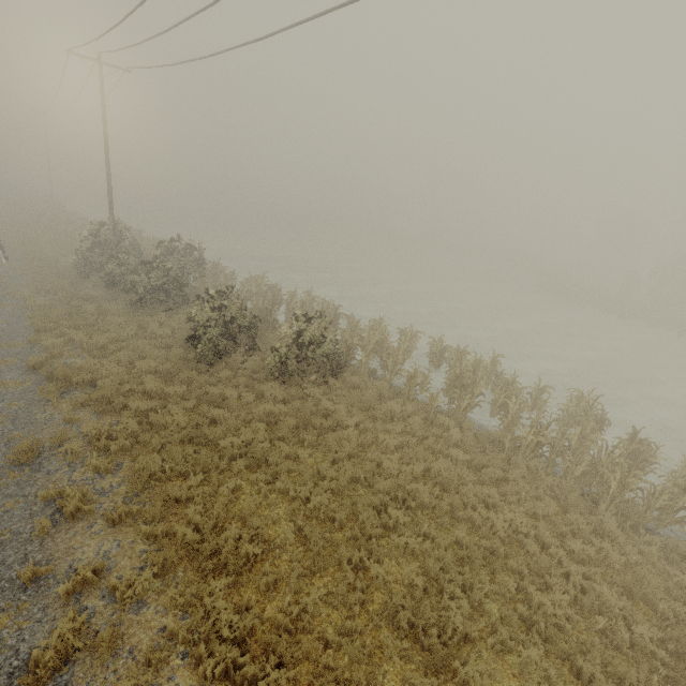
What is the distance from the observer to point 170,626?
213 inches

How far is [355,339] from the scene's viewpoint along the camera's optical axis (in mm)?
15055

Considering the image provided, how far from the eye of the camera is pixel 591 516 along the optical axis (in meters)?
8.60

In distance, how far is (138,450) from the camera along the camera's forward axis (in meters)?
8.66

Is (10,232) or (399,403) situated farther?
(10,232)

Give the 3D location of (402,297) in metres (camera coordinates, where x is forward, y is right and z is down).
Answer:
(29.75, 5.16, -3.95)

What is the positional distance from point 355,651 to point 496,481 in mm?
6274

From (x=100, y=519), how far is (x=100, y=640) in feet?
8.80

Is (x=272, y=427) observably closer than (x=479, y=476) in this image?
No

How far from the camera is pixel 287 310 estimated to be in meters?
19.4

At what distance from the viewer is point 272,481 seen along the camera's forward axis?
8844 millimetres

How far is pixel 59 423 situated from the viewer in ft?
31.1

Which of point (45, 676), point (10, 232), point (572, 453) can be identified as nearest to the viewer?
point (45, 676)

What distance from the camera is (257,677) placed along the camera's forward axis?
16.9 feet

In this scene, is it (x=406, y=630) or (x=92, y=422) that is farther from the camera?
(x=92, y=422)

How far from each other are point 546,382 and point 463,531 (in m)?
12.3

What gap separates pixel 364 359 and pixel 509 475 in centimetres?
664

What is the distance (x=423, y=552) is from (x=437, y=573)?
1.48 feet

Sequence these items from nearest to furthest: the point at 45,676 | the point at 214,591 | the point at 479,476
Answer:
1. the point at 45,676
2. the point at 214,591
3. the point at 479,476

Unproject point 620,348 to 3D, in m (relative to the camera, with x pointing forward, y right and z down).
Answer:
(24.88, 20.09, 0.43)
